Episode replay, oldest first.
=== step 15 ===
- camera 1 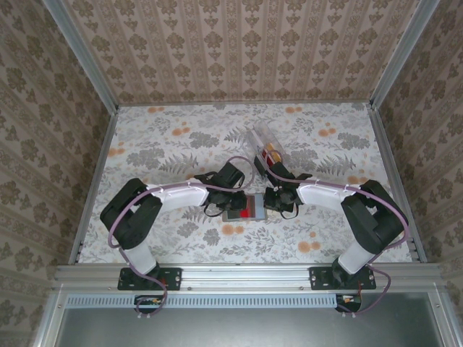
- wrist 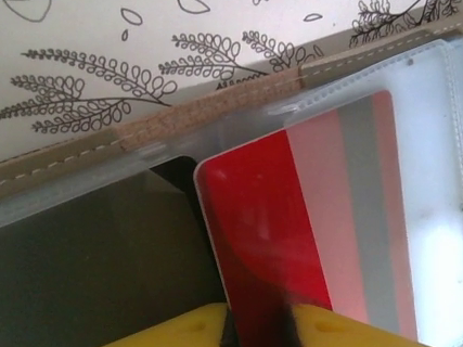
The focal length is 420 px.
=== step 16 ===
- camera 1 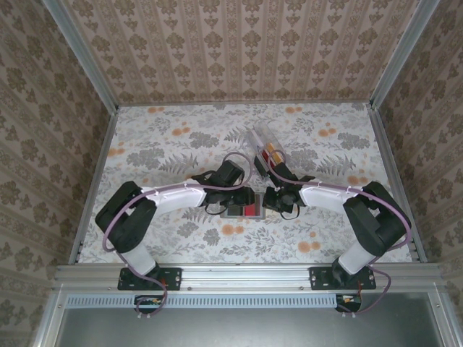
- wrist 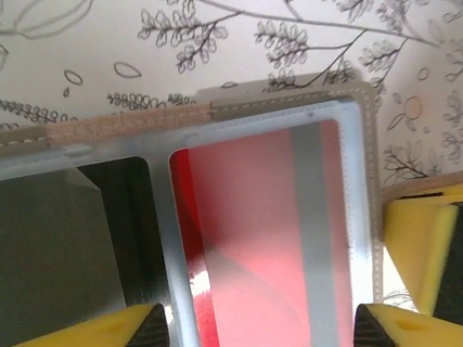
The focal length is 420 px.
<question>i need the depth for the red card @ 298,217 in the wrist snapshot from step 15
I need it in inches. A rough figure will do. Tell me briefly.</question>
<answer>Roughly 3 inches from the viewpoint.</answer>
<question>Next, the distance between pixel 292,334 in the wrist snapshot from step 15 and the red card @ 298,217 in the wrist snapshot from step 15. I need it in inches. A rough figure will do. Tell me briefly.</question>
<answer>About 1 inch.</answer>
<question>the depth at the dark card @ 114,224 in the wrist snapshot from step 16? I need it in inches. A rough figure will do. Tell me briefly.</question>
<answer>Close to 4 inches.</answer>
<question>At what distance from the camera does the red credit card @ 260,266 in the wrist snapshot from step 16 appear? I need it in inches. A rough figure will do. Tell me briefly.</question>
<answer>About 5 inches.</answer>
